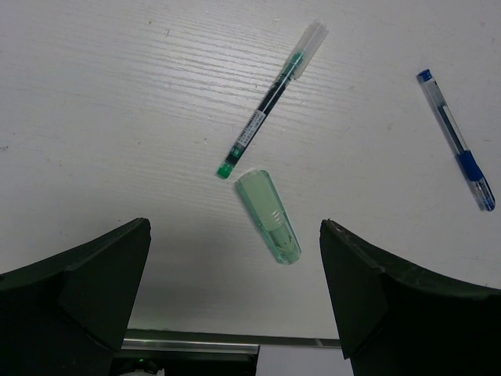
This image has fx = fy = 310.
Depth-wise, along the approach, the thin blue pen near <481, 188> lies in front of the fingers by 103 mm.
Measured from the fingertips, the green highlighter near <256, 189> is 95 mm away.
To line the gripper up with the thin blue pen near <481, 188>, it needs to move 227 mm right.
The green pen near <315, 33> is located 179 mm from the end effector's fingertips.
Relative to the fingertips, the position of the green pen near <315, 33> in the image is higher.
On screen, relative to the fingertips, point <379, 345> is lower.
